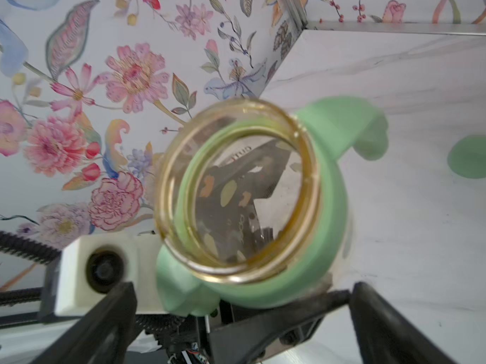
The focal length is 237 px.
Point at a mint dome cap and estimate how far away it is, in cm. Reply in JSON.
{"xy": [474, 156], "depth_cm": 35.9}
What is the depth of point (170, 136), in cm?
65.6
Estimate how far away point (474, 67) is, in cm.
43.7
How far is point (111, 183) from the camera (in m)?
0.61
